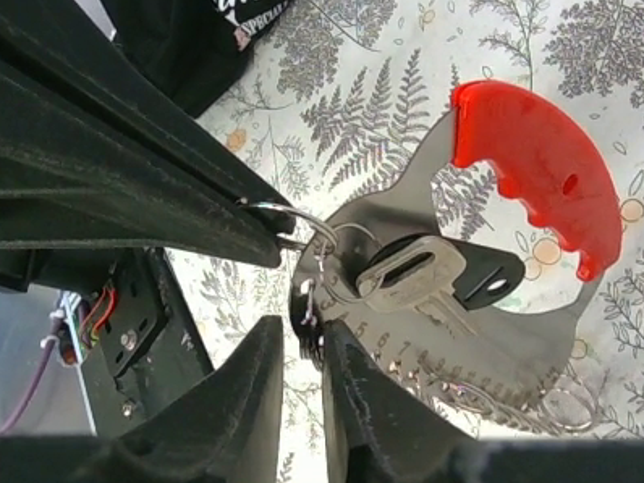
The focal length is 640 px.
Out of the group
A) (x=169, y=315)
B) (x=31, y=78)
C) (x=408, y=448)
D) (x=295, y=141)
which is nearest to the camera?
(x=408, y=448)

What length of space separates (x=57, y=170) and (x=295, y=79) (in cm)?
32.2

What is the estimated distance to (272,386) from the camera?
0.110 metres

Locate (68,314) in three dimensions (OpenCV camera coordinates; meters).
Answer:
(-0.222, 0.064, 0.548)

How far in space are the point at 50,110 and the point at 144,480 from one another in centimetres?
8.4

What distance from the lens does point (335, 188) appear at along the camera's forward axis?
0.365 metres

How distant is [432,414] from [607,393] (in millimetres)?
178

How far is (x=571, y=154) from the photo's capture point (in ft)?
0.580

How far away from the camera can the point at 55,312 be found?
55.8cm

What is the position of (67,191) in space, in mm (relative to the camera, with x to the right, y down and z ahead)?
(-51, -10, 125)

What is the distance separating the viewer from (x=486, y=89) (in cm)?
15.0

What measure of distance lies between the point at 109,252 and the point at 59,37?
39.7 cm

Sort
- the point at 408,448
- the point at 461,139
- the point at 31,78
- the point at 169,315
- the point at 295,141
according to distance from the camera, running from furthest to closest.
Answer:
the point at 169,315, the point at 295,141, the point at 461,139, the point at 31,78, the point at 408,448

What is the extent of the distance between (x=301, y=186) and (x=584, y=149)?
0.223m

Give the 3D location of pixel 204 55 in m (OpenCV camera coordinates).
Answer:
(-0.084, -0.133, 0.452)

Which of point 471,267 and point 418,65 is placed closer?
point 471,267

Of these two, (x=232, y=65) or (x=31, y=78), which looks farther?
(x=232, y=65)

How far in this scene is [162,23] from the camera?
44.8 centimetres

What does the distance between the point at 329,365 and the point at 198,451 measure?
5.6cm

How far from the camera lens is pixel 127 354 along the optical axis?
45.7 centimetres

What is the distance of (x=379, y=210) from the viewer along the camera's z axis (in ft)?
0.504

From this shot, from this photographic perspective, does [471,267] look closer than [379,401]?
No

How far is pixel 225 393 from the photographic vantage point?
0.095 metres
